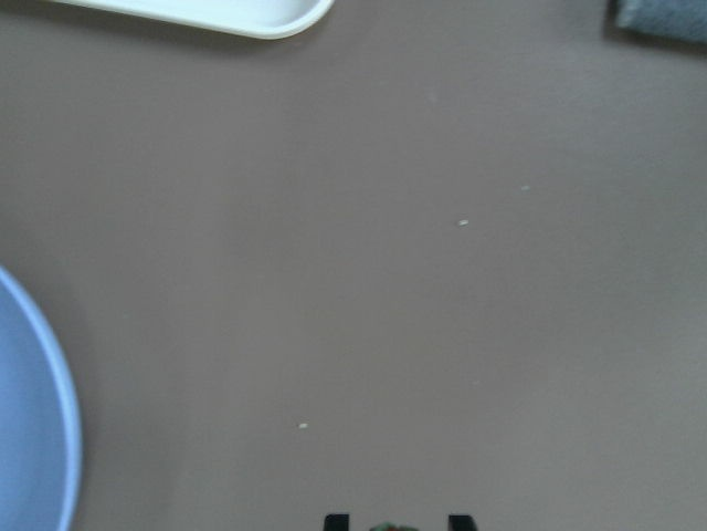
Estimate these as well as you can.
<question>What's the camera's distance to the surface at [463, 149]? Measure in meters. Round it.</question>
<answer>about 0.23 m</answer>
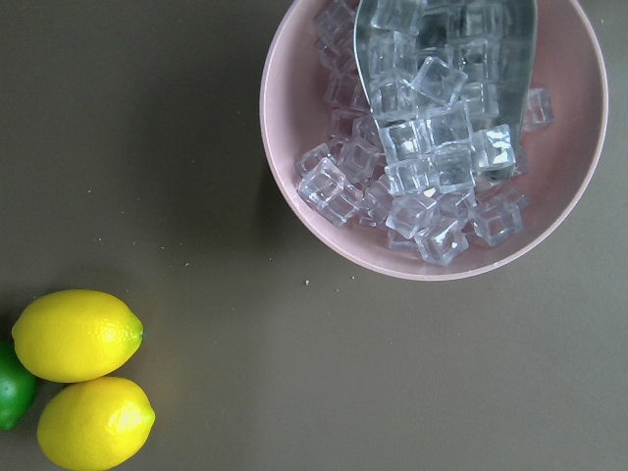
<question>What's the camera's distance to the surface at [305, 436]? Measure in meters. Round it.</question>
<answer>about 0.38 m</answer>
